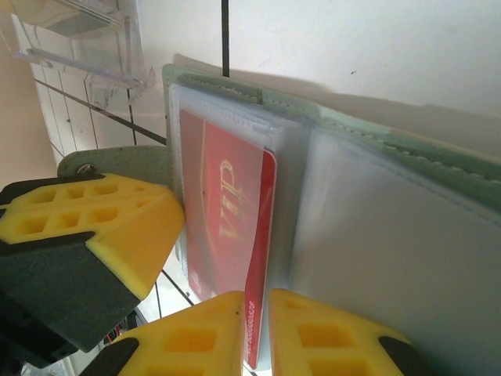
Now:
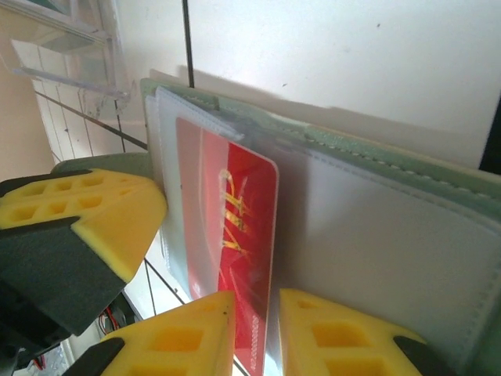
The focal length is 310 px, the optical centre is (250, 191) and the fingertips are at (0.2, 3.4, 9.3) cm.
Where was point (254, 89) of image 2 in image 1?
[305, 79]
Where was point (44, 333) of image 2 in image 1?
[50, 348]
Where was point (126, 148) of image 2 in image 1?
[138, 140]
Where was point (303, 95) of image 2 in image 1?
[378, 87]
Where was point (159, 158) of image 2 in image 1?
[179, 155]
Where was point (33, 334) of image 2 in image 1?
[38, 349]
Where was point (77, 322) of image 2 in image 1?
[86, 338]
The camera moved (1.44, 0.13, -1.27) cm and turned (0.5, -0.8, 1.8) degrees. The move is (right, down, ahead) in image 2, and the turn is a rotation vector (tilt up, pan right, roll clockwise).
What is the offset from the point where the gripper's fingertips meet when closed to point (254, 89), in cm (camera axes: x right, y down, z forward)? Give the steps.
Same point in image 1: (305, 79)
Lens distortion: small
Corrected for the turn = (305, 79) rotated by (-0.5, 0.8, -1.8) degrees = (306, 80)
Parallax in x = 306 - 254 = 52 px
Pixels from centre = 306 - 250 = 56 px
Depth = (focal length * move right - pixels from centre * move ahead) / parallax = (310 * 1.44 - 56 * (-1.27)) / 52 = (446.4 - (-71.12)) / 52 = 517.52 / 52 = 10.0 cm
Right of the camera = (x - centre x) * depth / focal length = (254 - 250) * 10.0 / 310 = 0.1 cm
Down from the camera = (y - centre y) * depth / focal length = (89 - 191) * 10.0 / 310 = -3.3 cm
From the fingertips = (right, down, depth) - fingertips = (0.1, -3.3, 10.0) - (0.2, 3.4, 9.3) = (-0.1, -6.7, 0.7) cm
Between the fingers? no
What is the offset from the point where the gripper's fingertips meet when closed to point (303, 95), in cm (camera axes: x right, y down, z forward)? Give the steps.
Same point in image 1: (378, 87)
Lens distortion: small
Corrected for the turn = (378, 87) rotated by (-0.5, 0.8, -1.8) degrees = (379, 85)
Parallax in x = 379 - 303 = 76 px
Pixels from centre = 379 - 250 = 129 px
Depth = (focal length * move right - pixels from centre * move ahead) / parallax = (310 * 1.44 - 129 * (-1.27)) / 76 = (446.4 - (-163.83)) / 76 = 610.23 / 76 = 8.0 cm
Right of the camera = (x - centre x) * depth / focal length = (303 - 250) * 8.0 / 310 = 1.4 cm
Down from the camera = (y - centre y) * depth / focal length = (95 - 191) * 8.0 / 310 = -2.5 cm
From the fingertips = (right, down, depth) - fingertips = (1.4, -2.5, 8.0) - (0.2, 3.4, 9.3) = (1.2, -5.9, -1.3) cm
Between the fingers? no
